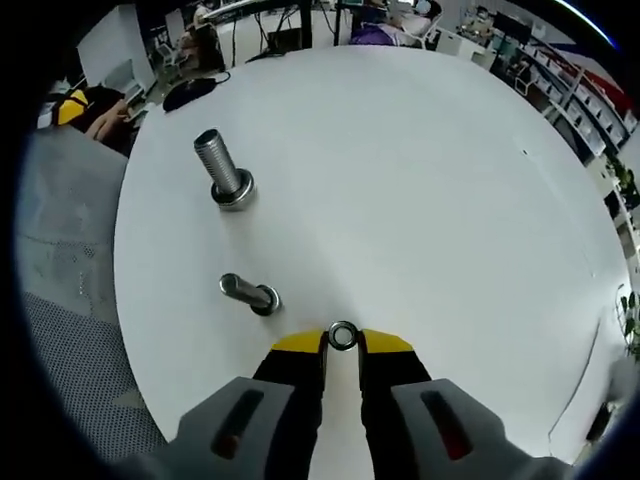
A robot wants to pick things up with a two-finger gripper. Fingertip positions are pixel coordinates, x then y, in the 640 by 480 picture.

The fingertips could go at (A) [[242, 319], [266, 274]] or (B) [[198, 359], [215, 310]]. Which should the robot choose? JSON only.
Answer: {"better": "A", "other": "misses"}

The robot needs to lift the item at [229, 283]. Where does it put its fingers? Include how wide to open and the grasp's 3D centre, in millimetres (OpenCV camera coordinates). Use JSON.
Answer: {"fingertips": [[240, 322], [266, 269]], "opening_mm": 31, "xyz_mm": [-40, 28, 98]}

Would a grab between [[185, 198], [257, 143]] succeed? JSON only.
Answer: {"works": true}

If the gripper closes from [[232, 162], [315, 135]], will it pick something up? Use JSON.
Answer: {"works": false, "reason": "finger_hits_object"}

